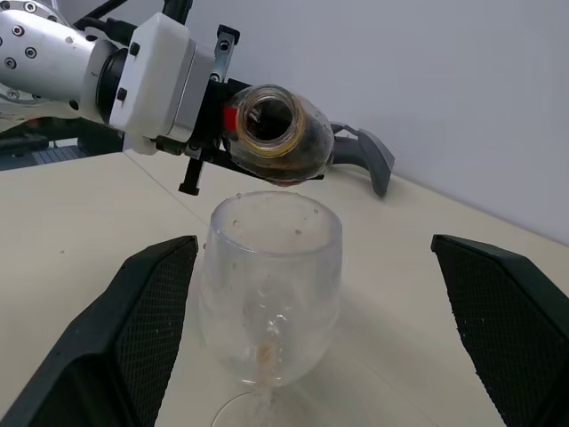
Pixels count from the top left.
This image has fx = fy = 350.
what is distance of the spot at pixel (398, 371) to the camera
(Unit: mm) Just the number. 298
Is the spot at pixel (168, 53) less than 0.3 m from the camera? Yes
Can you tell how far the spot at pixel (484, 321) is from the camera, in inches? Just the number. 3.1
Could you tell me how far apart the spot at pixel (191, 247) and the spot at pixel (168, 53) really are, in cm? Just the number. 8.7
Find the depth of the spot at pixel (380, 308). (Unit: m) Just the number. 0.361
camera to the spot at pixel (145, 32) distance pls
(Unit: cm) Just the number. 14.3
